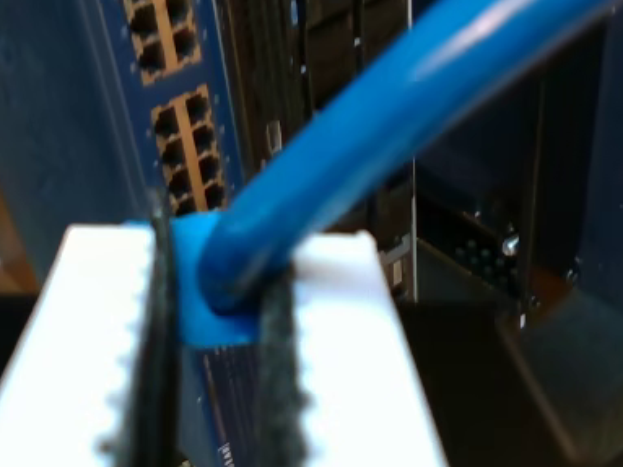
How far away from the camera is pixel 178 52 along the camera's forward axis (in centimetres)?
37.1

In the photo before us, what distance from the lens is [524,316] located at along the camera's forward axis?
667mm

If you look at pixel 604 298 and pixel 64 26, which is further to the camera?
pixel 604 298

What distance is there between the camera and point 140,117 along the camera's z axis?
374 mm

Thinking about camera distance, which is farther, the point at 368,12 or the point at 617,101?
the point at 617,101

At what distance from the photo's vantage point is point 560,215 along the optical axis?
2.051 ft

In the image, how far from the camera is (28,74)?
1.446ft

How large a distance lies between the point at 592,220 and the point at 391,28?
25.2 centimetres

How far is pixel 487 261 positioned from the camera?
0.676 m

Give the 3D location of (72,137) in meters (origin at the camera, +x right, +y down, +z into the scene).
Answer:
(-0.105, -0.042, 0.430)

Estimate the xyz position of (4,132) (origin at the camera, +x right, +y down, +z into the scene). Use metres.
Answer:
(-0.162, -0.053, 0.518)

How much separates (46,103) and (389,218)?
16.8 centimetres

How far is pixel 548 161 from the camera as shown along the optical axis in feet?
1.968

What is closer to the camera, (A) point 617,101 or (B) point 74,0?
(B) point 74,0

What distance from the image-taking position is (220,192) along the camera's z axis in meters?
0.415

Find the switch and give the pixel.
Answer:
(64, 69)

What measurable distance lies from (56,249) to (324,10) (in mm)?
223

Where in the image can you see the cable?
(430, 54)

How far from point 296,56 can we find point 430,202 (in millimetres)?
335
